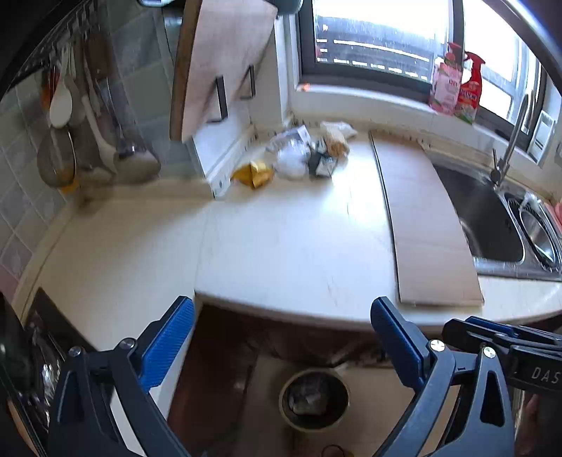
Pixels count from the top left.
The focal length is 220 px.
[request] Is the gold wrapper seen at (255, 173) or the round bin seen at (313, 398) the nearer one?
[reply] The gold wrapper
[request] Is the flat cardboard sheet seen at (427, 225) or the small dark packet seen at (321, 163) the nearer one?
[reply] The flat cardboard sheet
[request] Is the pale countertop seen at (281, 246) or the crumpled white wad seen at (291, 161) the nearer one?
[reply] The pale countertop
